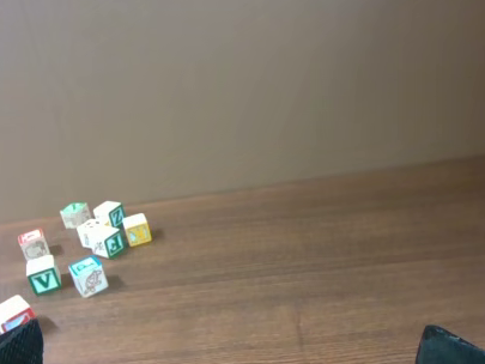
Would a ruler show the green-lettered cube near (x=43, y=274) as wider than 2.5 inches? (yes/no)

no

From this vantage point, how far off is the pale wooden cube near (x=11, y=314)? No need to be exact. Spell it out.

fourteen inches

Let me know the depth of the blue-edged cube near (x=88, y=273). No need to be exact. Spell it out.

sixteen inches

